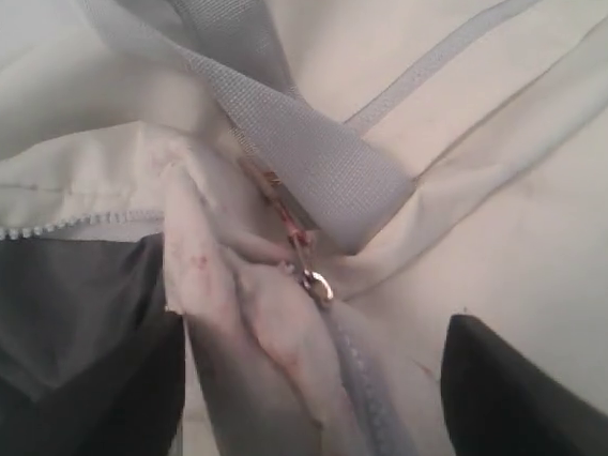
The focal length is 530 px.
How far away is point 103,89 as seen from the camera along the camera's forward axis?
0.638ft

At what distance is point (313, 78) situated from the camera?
0.237m

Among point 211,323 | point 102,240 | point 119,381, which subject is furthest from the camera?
point 102,240

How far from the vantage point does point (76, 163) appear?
19.1 centimetres

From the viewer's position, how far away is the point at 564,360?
0.219m

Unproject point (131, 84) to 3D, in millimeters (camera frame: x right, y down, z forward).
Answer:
(-64, -53, 195)

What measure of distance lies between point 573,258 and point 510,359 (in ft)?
0.489

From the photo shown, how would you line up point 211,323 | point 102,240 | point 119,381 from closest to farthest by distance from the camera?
point 119,381, point 211,323, point 102,240

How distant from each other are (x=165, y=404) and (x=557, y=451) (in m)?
0.068

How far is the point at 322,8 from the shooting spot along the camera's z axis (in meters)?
0.241

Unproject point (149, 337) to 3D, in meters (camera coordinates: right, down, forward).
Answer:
(-0.029, 0.020, 0.100)

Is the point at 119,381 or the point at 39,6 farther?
the point at 39,6

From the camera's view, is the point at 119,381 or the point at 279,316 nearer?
the point at 119,381

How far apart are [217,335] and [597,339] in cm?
17.5

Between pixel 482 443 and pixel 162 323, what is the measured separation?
64 mm

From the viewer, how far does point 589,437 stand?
7.4 centimetres

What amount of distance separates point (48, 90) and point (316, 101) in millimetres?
107

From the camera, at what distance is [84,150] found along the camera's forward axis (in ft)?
0.629

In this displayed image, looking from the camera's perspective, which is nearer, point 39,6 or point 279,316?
point 279,316

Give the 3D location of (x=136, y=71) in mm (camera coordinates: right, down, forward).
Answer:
(-61, -58, 193)

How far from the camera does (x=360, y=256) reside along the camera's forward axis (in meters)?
0.199

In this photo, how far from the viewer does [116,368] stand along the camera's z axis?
0.089 metres

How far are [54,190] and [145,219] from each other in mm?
33
